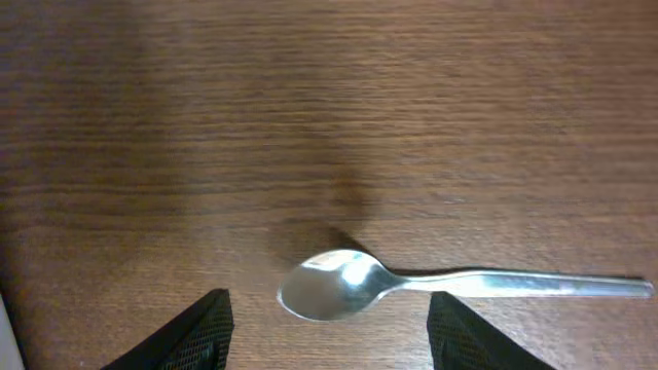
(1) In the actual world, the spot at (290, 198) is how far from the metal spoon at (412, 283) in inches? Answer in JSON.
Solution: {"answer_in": 2.3}
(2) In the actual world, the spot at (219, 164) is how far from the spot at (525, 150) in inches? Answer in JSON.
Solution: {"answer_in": 4.7}
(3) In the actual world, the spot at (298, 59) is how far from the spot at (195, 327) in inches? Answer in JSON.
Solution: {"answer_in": 3.9}
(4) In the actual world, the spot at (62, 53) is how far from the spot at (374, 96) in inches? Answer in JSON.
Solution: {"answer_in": 4.9}
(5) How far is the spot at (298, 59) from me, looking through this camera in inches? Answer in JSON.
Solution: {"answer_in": 5.1}
